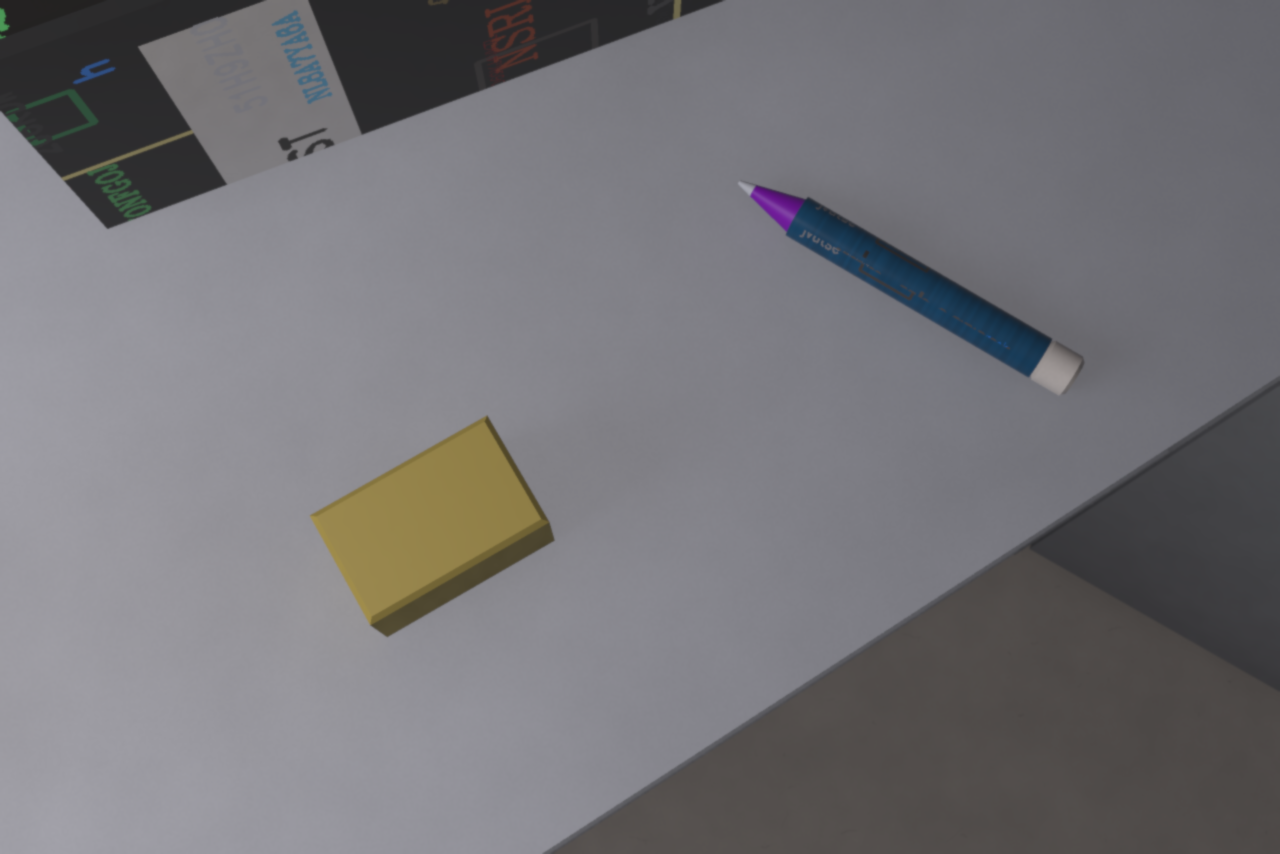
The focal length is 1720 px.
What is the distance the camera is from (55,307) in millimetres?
416

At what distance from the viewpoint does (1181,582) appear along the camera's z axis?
2.815ft

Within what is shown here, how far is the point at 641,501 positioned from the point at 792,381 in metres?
0.046

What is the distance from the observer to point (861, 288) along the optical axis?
16.45 inches

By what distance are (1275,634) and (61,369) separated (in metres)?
0.640

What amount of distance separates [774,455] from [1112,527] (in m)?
0.475

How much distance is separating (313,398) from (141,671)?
2.93 inches

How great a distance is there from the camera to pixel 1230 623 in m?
0.876

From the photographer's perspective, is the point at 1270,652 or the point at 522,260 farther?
the point at 1270,652

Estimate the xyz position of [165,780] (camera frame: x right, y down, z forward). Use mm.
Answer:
(-108, 80, 392)

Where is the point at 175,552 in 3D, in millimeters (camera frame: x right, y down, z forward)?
(-109, 29, 403)

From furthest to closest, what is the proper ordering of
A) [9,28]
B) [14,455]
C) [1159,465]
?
[1159,465], [14,455], [9,28]

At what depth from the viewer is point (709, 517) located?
40.5 centimetres

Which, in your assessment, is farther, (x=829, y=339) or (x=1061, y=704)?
(x=1061, y=704)

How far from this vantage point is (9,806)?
390 mm

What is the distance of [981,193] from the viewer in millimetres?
423

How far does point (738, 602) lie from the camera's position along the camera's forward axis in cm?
40.1

